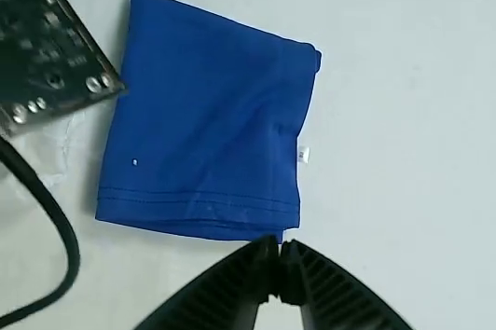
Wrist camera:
Any idea how wide the blue shirt is (mm)? No need to be exact. Say it as you would aloud.
Answer:
One hundred thirty-one millimetres.
